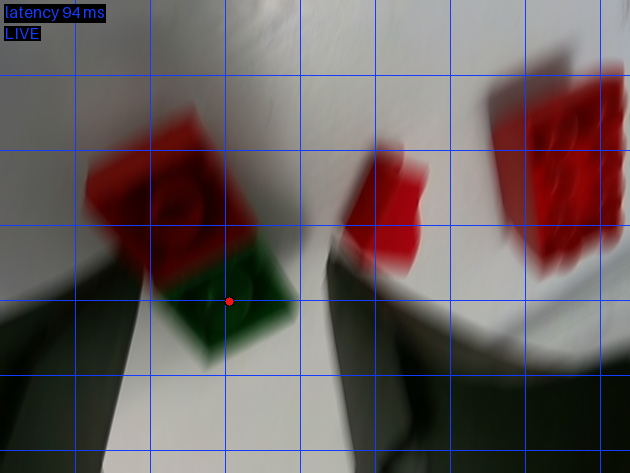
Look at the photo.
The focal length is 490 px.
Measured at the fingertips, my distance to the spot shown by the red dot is 0.013 m.
